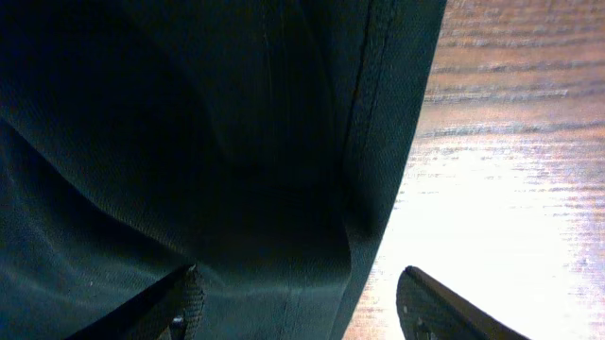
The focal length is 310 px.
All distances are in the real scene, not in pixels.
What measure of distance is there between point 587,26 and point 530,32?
1.5cm

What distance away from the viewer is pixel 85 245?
10.9 cm

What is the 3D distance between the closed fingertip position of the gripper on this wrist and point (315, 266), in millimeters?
14

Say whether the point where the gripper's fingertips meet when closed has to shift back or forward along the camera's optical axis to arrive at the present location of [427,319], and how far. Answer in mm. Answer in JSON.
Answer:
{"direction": "back", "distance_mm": 18}

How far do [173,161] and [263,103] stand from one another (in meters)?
0.036

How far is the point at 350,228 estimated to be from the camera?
4.26 inches

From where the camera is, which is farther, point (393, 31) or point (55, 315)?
point (55, 315)

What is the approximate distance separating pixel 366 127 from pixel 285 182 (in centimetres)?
3.2

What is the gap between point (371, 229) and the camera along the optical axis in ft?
0.357

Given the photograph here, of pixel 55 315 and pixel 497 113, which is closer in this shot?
pixel 497 113

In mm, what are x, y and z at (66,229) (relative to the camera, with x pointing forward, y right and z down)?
(108, -83, 22)

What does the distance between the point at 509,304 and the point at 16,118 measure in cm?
18.4

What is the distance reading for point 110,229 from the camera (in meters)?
0.110

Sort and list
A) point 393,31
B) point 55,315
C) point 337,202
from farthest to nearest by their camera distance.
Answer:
point 55,315 > point 337,202 > point 393,31

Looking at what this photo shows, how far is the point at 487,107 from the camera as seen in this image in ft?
0.314

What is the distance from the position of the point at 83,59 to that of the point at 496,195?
0.455ft

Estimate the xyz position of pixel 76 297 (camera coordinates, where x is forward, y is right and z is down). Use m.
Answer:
(0.125, -0.092, 0.053)

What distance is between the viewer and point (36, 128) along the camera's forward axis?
93 mm

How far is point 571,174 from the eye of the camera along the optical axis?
0.332 feet

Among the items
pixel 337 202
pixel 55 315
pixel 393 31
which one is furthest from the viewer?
pixel 55 315

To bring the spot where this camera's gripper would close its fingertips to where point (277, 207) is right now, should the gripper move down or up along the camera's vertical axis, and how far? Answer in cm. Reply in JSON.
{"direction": "up", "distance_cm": 2.2}

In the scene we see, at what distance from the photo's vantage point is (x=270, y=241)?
106 mm

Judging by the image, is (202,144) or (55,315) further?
(55,315)

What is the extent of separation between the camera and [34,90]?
90 mm

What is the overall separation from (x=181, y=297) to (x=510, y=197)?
0.110 meters

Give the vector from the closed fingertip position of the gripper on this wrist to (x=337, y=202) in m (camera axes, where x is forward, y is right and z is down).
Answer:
(0.010, 0.013, -0.023)

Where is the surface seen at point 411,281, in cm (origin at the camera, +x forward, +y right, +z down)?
(8.7, 3.2, 3.2)
